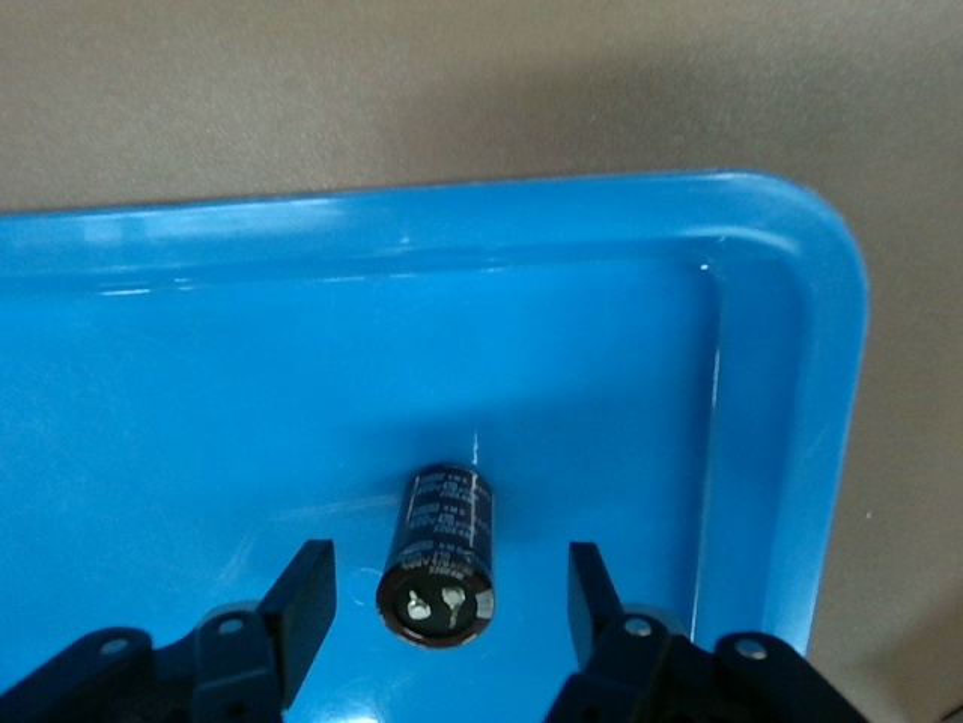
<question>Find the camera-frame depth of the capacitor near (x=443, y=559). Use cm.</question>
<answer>About 13.8cm</answer>
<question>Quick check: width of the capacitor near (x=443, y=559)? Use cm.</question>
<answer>About 2.6cm</answer>
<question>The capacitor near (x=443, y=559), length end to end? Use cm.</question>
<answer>About 5.3cm</answer>
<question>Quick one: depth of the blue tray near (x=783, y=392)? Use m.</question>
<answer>About 0.150m</answer>
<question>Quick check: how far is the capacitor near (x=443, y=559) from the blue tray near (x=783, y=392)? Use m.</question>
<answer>About 0.096m</answer>
